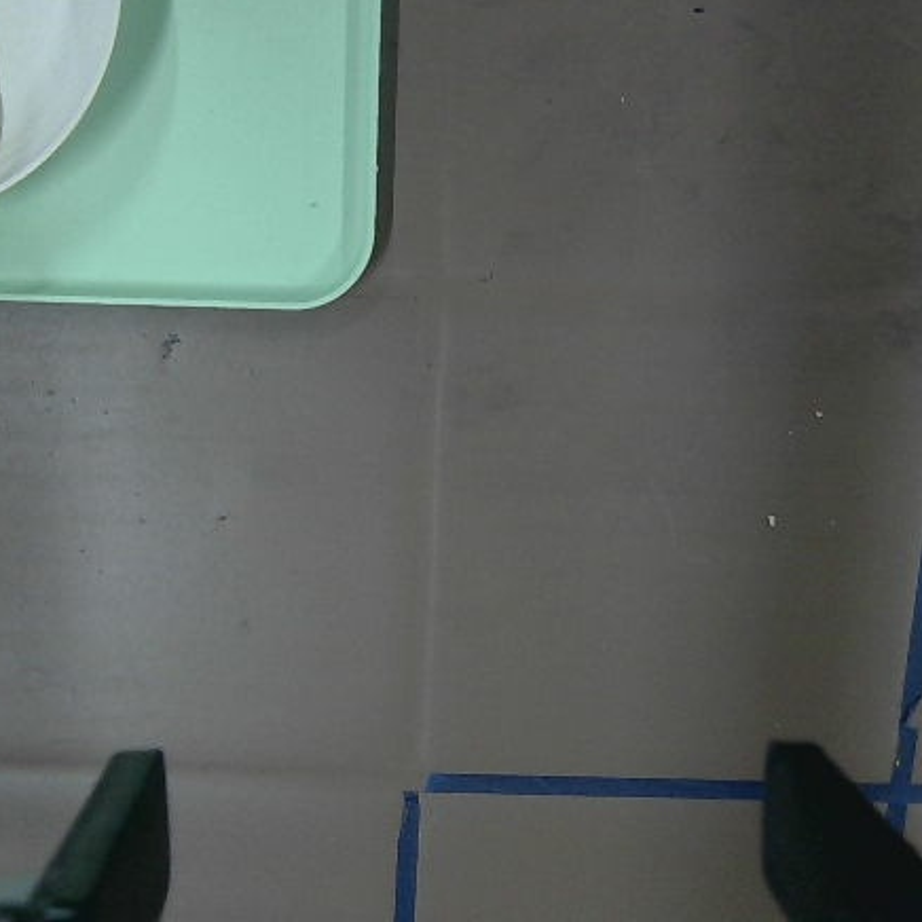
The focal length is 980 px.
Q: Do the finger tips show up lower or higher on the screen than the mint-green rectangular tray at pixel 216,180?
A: lower
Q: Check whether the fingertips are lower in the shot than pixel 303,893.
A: no
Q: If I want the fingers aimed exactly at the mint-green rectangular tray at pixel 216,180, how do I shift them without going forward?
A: left by 86 mm and up by 129 mm
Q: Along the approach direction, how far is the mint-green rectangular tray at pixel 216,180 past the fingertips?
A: about 281 mm
